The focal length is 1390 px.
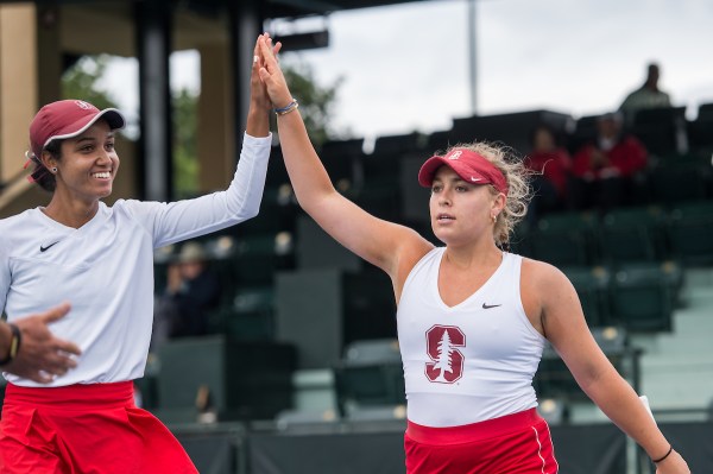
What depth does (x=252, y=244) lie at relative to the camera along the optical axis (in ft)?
57.2

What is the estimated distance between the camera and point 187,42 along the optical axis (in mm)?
24812

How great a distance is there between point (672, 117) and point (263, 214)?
5509 millimetres

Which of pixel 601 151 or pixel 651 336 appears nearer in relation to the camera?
pixel 651 336

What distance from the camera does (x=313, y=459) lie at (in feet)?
30.1

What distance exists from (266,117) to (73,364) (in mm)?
1733

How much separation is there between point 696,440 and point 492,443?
4057 mm

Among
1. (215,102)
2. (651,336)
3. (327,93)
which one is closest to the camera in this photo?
(651,336)

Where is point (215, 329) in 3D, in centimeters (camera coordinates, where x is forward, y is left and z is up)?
(1570, 159, -105)

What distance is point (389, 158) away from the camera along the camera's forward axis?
65.3ft

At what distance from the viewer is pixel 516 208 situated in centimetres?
519

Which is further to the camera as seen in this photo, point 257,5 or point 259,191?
point 257,5

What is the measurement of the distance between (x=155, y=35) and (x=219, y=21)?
74.4 inches

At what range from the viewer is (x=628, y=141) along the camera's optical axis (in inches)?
648

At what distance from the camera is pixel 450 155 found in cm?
495

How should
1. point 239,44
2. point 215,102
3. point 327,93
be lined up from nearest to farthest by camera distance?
point 239,44 → point 215,102 → point 327,93

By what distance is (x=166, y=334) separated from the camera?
14.7 m

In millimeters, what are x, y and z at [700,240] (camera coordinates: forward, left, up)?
(14875, -3681, -38)

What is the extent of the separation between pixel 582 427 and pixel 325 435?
1.69 metres

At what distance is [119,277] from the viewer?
16.0 feet

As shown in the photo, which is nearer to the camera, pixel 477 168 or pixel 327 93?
pixel 477 168

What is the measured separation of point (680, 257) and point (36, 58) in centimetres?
1075

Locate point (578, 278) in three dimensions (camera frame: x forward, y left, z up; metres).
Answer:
(14.02, -2.24, -0.42)
